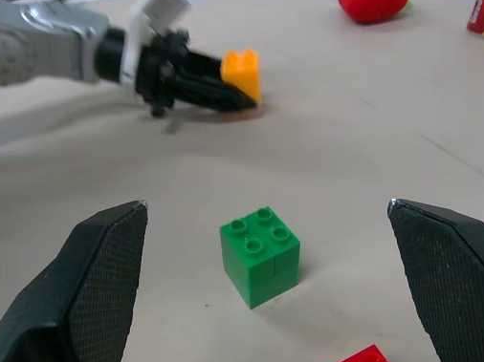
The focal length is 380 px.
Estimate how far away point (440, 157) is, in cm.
28.5
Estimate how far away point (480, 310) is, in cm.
6.6
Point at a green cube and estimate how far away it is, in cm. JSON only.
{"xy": [261, 248], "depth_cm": 18.2}
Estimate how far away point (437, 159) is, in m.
0.28
